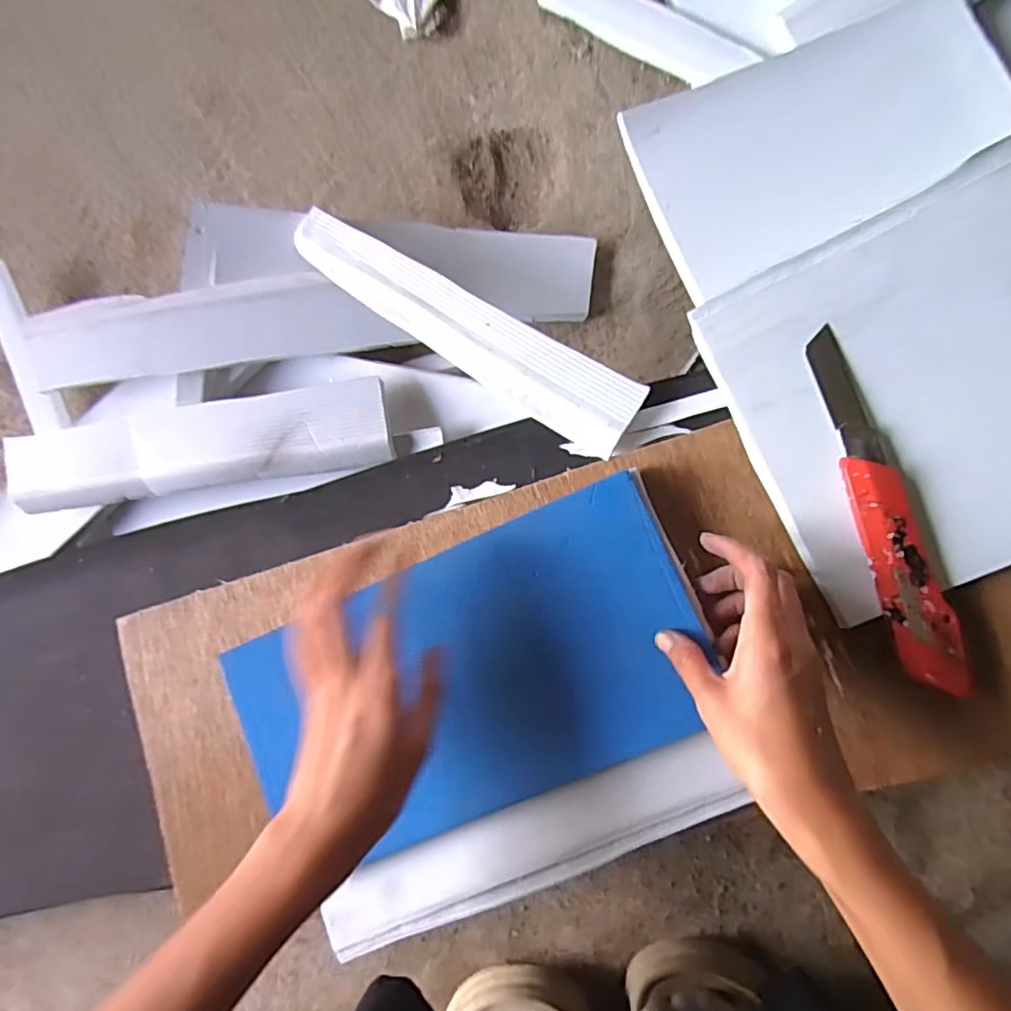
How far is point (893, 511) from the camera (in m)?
0.339
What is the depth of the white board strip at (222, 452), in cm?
46.6
